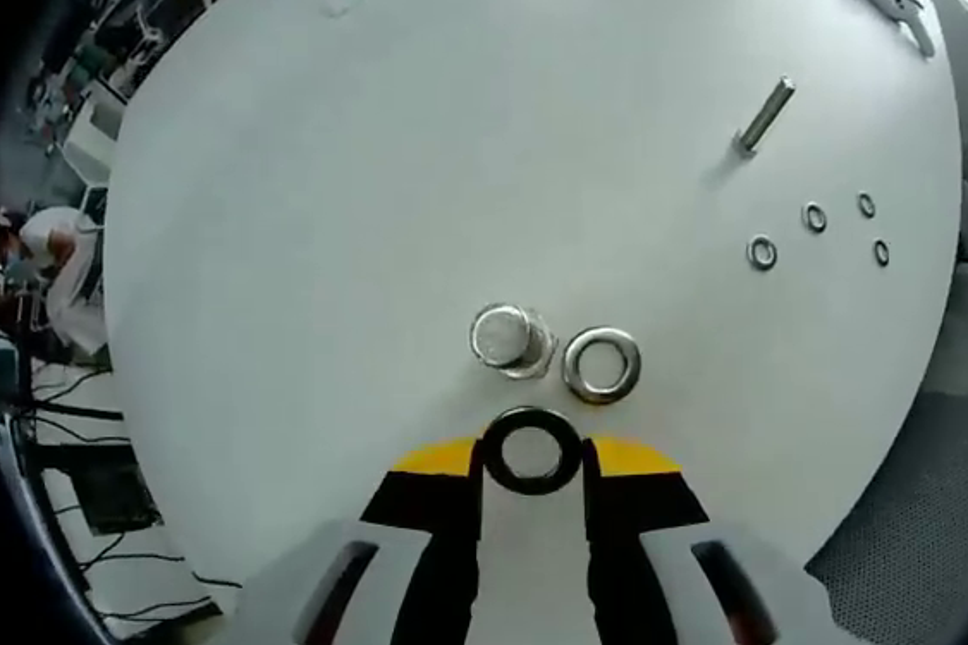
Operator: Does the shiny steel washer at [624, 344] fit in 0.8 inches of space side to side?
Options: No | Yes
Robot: No
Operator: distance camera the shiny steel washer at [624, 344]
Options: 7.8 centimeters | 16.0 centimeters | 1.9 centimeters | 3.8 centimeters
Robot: 16.0 centimeters
